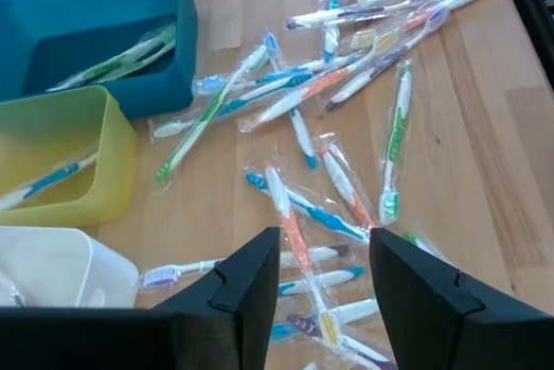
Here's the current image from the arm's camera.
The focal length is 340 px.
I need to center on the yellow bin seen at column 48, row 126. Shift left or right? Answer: left
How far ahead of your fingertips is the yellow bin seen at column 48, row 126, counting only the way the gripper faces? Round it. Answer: around 11 inches
